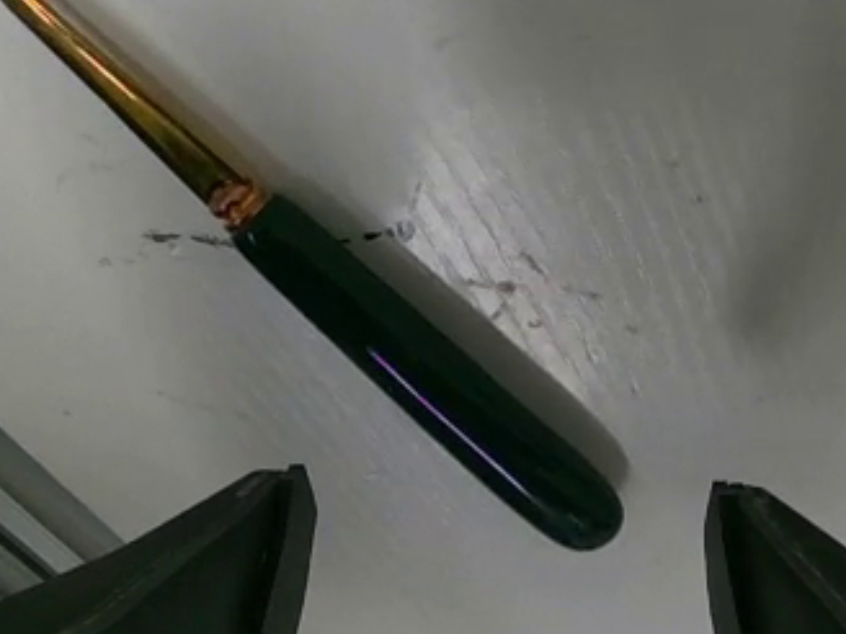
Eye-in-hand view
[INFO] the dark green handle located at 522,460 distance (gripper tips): 0.019 m.
